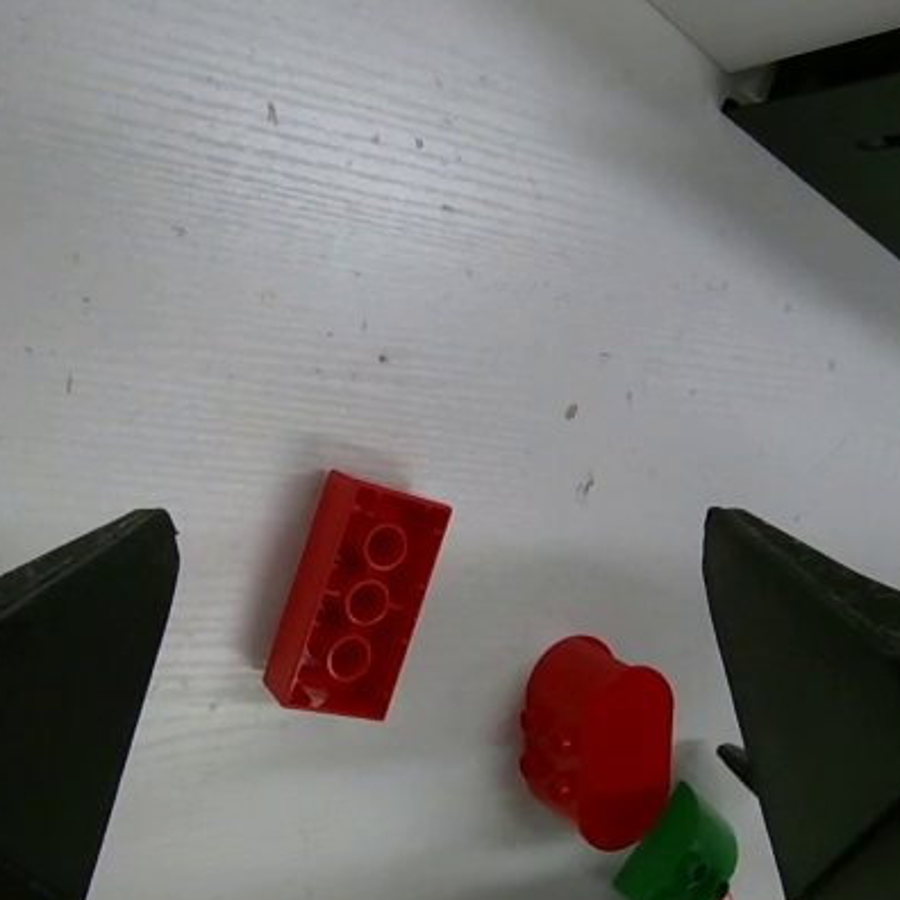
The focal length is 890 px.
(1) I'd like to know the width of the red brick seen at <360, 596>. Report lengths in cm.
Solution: ~3.7 cm
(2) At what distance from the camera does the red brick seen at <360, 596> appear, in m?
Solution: ~0.248 m
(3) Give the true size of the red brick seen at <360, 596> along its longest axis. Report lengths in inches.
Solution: ~2.5 in
